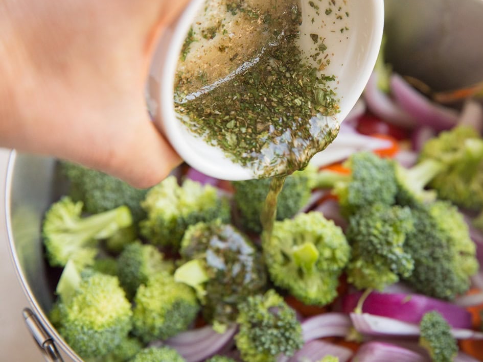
depth reading for the broccoli floret at pixel (220, 268):
0.319 m
the broccoli floret at pixel (220, 268) measured width:
0.039 m
the sliced purple onion at pixel (399, 327) depth from viewpoint:
0.328 m
